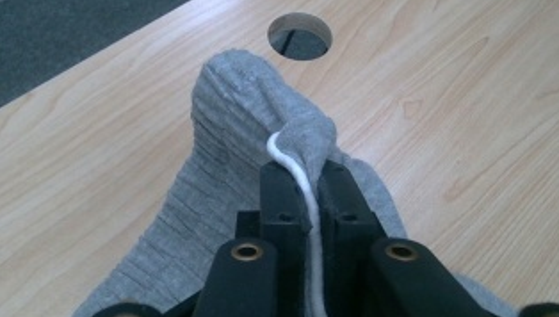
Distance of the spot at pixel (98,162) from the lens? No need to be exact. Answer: approx. 24 cm
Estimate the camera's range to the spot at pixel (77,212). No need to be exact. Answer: approx. 22 cm
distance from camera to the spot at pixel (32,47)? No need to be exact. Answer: approx. 102 cm
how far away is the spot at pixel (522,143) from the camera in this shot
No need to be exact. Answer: approx. 27 cm
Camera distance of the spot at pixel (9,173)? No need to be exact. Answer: approx. 23 cm
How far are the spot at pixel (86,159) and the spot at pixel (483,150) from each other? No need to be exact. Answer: approx. 26 cm
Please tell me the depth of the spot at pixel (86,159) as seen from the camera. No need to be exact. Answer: approx. 24 cm
